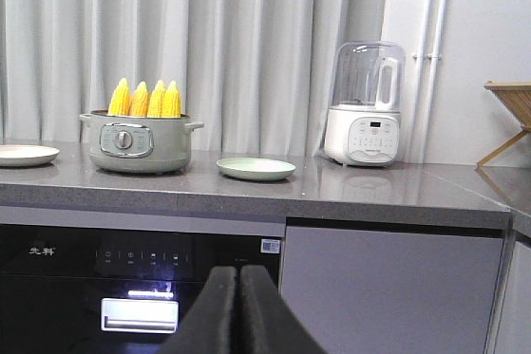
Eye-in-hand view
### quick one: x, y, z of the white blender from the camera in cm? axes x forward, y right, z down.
135.2, 35.4, -19.0

